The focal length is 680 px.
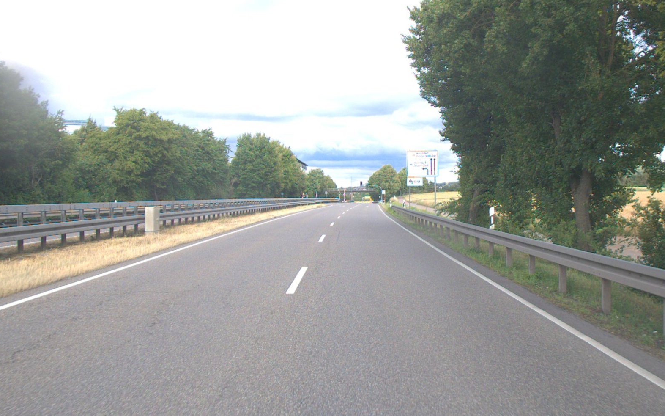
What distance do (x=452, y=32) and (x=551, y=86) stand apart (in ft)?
10.9

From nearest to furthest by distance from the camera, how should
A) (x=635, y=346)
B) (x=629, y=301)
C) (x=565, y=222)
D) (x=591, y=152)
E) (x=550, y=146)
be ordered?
(x=635, y=346) → (x=629, y=301) → (x=591, y=152) → (x=565, y=222) → (x=550, y=146)

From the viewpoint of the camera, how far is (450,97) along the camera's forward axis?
30074mm

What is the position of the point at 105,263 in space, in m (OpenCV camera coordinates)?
(-4.65, 1.08, 14.25)

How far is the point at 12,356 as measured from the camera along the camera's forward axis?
6505 mm

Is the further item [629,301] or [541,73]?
[541,73]

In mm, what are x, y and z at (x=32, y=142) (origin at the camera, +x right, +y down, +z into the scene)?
(-17009, -3531, 39480)

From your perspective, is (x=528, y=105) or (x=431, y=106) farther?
(x=431, y=106)

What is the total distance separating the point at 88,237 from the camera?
24.0 metres

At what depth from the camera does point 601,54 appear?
18208mm

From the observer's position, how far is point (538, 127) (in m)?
20.1

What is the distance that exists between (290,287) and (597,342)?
568 cm

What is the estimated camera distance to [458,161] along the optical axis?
38.9 meters

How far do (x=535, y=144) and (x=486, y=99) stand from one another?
10.4 meters

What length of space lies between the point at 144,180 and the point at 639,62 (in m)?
58.2

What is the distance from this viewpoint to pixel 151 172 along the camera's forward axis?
68.5 m

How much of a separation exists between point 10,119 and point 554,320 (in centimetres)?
3666

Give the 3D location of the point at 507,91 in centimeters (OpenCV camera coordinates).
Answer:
(529, -335, 2038)

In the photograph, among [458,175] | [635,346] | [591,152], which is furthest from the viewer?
[458,175]

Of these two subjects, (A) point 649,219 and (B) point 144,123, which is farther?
(B) point 144,123

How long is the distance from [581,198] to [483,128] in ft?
46.0

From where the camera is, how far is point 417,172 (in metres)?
53.9

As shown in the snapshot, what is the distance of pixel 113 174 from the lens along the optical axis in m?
59.4
